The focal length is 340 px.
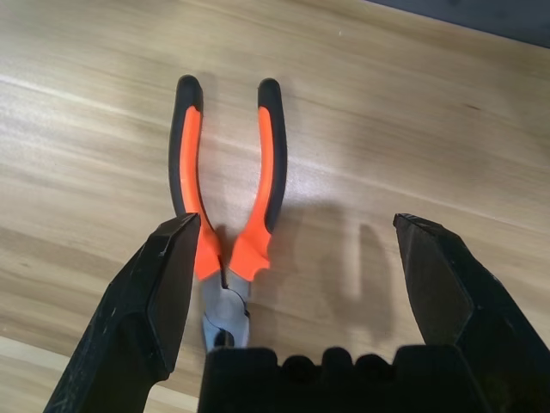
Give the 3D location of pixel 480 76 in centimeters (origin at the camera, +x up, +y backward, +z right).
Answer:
(6.9, -18.1, 11.3)

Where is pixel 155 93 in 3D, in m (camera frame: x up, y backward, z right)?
(0.062, -0.190, -0.064)

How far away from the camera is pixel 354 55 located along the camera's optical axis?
186mm

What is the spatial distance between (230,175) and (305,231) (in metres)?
0.050

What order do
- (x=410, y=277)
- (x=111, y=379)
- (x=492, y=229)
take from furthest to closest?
(x=492, y=229), (x=410, y=277), (x=111, y=379)

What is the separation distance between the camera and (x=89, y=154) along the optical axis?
190mm

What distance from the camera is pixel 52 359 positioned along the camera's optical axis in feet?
0.593

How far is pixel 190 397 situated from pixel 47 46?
213 millimetres

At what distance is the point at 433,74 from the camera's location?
18.2 cm

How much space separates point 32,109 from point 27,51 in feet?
0.116

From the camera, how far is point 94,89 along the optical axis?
0.192 meters

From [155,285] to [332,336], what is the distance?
0.396 ft

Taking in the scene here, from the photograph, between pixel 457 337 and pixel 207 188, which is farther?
pixel 207 188

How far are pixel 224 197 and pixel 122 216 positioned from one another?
5.7cm

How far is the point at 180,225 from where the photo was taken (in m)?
0.111

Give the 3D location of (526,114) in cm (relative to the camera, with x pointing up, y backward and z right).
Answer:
(4.7, -17.8, 13.5)

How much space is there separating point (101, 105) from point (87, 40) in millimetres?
40

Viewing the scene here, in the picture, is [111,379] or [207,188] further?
[207,188]

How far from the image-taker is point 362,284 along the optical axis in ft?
0.580

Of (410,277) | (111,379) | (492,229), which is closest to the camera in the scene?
(111,379)

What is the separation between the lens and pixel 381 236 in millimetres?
178

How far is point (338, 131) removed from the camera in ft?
0.600

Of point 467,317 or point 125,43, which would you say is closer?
point 467,317
